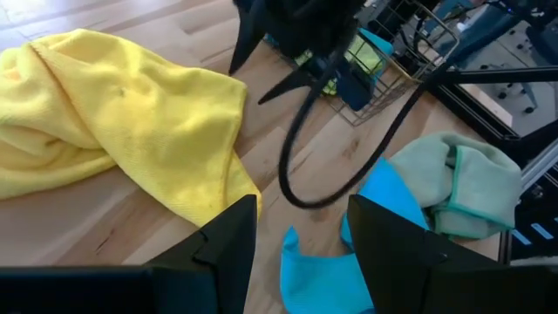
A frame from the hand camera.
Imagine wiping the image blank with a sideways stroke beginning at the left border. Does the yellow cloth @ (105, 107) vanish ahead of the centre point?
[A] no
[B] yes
[B] yes
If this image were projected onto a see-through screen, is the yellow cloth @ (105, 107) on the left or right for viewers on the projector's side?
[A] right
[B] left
[B] left
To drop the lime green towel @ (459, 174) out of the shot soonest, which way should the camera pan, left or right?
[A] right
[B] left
[B] left
